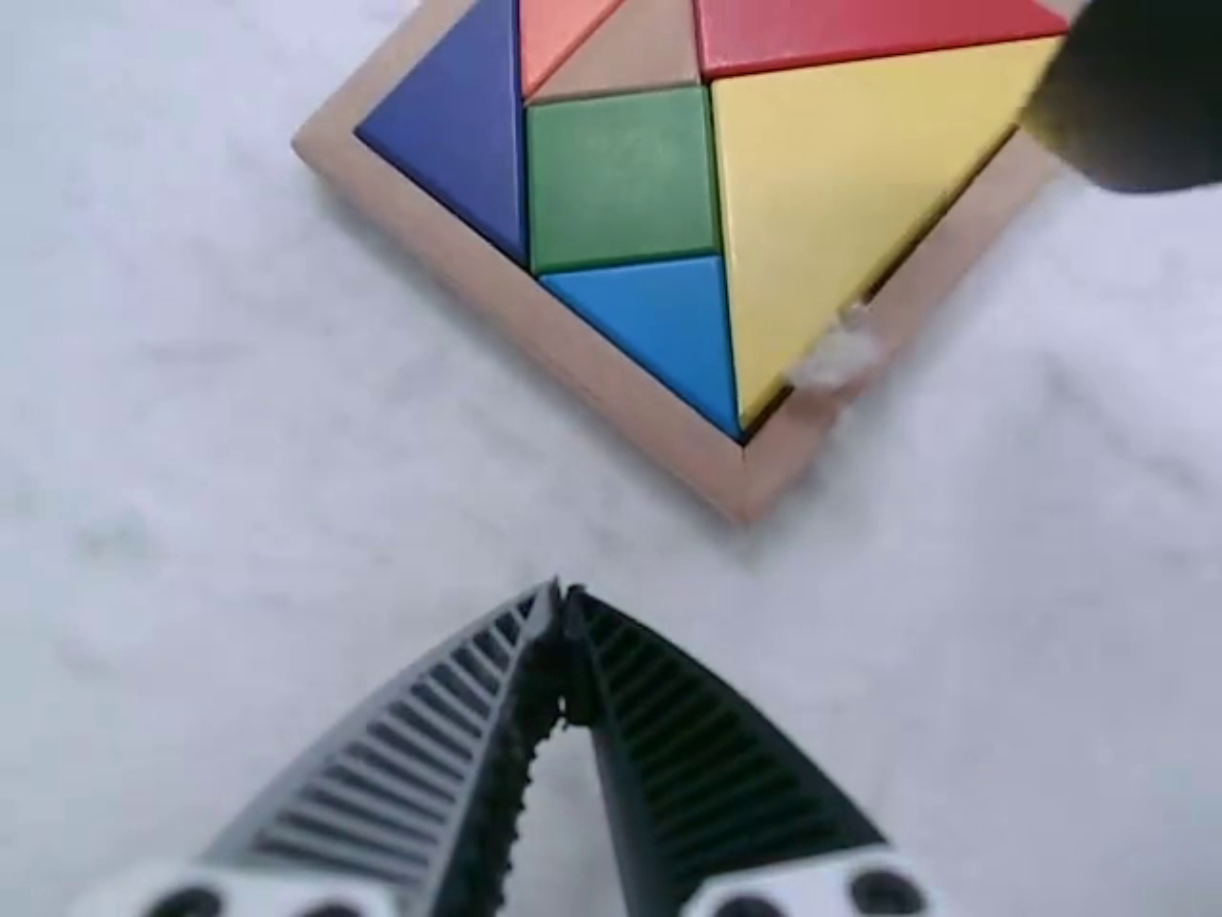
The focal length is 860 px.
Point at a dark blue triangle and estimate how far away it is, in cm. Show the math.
Location: (457, 115)
Endpoints: (358, 136), (522, 131)
Span in pixels = sqrt((522 - 358)**2 + (136 - 131)**2) = 164 px
True span ~ 3.4 cm
Depth = focal length * true span / span in pixels = 860 * 3.4 / 164 = 17.8 cm
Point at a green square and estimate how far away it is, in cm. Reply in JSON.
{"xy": [623, 174], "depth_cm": 16.2}
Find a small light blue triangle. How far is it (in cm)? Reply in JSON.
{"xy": [657, 316], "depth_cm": 15.6}
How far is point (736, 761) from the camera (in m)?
0.093
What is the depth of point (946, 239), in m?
0.153
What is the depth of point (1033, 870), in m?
0.133
